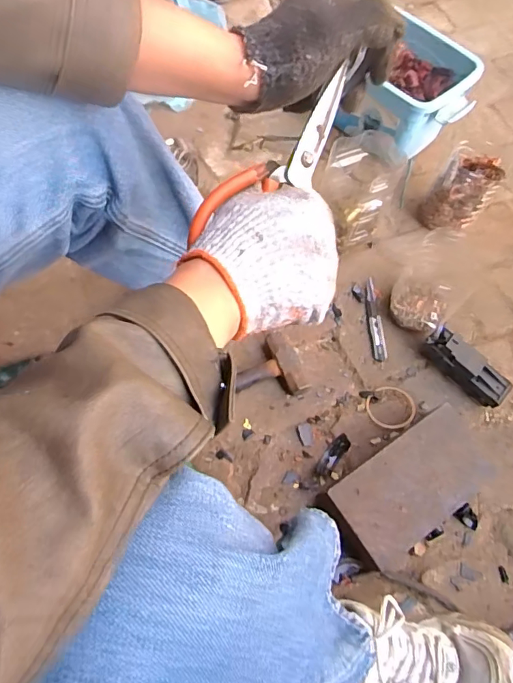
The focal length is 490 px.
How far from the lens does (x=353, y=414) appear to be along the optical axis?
72.3 centimetres

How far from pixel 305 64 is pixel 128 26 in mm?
110

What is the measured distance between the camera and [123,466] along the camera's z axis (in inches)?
7.74

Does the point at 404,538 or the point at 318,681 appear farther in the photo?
the point at 404,538

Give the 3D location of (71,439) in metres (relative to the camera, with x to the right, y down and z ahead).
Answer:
(-0.068, 0.036, 0.181)

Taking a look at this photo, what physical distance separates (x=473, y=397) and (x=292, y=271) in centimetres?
53.9

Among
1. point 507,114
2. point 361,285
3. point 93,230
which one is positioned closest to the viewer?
point 93,230

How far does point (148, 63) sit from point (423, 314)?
578mm

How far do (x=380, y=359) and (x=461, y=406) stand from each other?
0.137 m

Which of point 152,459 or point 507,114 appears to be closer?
point 152,459

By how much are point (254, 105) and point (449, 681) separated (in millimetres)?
537

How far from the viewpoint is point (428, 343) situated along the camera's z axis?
2.405 feet

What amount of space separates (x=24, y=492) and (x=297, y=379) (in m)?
0.548

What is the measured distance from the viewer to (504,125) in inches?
39.02

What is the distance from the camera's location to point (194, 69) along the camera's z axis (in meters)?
0.315

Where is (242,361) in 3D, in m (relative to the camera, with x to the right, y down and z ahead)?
(-0.022, 0.031, 0.765)

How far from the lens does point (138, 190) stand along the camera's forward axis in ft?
1.400

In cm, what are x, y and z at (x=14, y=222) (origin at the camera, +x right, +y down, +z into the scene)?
(-17.3, -8.5, 35.0)

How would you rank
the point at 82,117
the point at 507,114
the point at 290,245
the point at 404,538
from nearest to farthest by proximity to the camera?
the point at 290,245, the point at 82,117, the point at 404,538, the point at 507,114

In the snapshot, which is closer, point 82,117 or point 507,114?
point 82,117

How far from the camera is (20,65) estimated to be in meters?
0.277

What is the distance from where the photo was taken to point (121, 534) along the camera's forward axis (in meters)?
0.191

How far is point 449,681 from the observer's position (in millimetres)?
465
